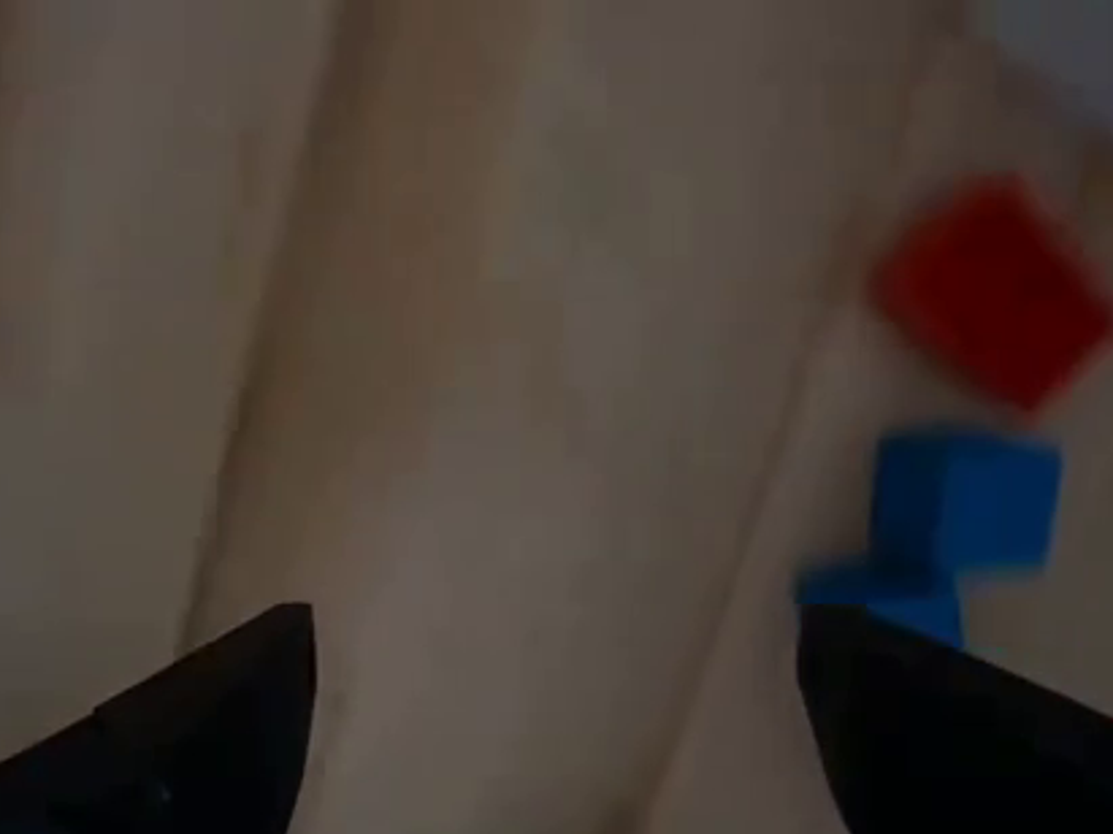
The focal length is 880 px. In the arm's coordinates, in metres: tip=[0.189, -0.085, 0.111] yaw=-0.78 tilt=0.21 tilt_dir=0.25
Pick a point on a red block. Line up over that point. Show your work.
Red block: pixel (984, 285)
Going straight down, the gripper lands at: (471, 490)
Error right in the image ≈ 0.121 m
Error up in the image ≈ 0.051 m
Image right, in the arm's axes = (cos(yaw), sin(yaw)) = (cos(-0.78), sin(-0.78)) = (0.711, -0.703)
Image up, in the arm's axes = (-sin(yaw), cos(yaw)) = (0.703, 0.711)
Move = error right * image right + error up * image up = 0.121 * (0.711, -0.703) + 0.051 * (0.703, 0.711) = (0.122, -0.049) m
Target = tip + move = (0.189, -0.085) + (0.122, -0.049) = (0.311, -0.134) m
Distance to move = sqrt(0.122^2 + (-0.049)^2) = 0.131 m
Already lined up (within 0.02 m)? 0.131 >= 0.02, so no
